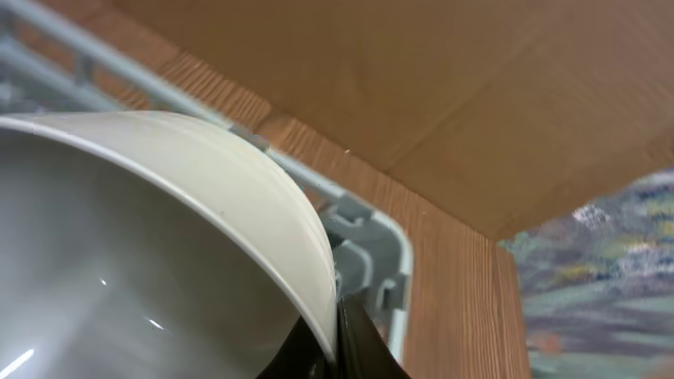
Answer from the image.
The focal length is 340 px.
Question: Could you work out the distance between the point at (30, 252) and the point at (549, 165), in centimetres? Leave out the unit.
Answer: 45.5

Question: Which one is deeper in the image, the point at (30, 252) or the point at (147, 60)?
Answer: point at (147, 60)

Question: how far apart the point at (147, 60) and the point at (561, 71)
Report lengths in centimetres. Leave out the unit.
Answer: 42.5

